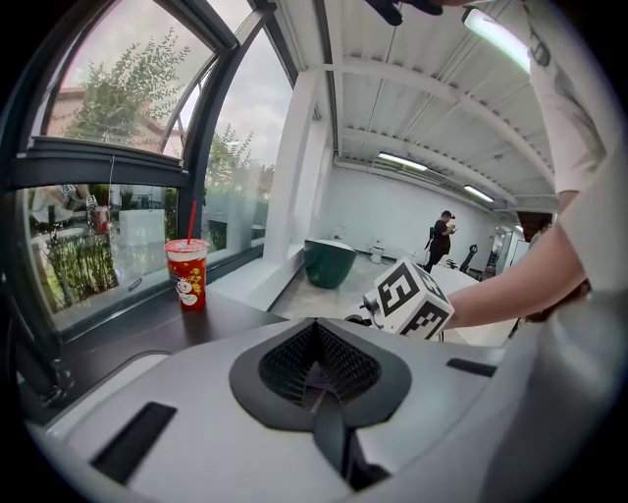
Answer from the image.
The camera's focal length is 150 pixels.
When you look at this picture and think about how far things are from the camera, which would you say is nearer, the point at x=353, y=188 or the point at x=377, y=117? The point at x=377, y=117
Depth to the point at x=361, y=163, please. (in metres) Around 3.85 meters
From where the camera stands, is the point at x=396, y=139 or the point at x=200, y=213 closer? The point at x=200, y=213
